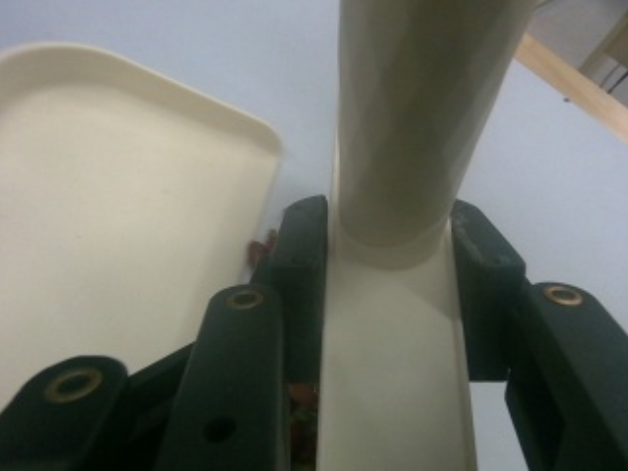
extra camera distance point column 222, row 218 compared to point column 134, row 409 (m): 0.112
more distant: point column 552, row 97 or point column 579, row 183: point column 552, row 97
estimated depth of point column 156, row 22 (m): 0.232
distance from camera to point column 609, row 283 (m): 0.207
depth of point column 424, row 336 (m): 0.078
